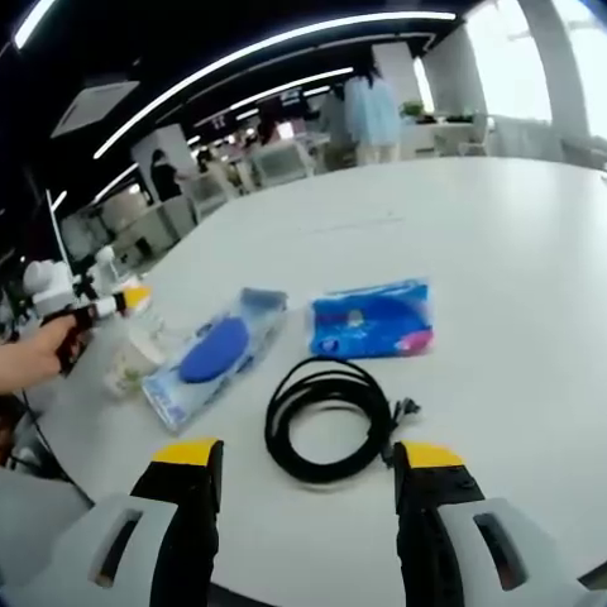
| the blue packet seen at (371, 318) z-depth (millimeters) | 283 |
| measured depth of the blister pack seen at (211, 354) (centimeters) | 32 |
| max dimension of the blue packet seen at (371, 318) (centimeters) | 13 |
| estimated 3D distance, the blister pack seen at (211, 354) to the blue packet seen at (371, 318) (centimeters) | 20 |
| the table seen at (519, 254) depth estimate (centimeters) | 29 |
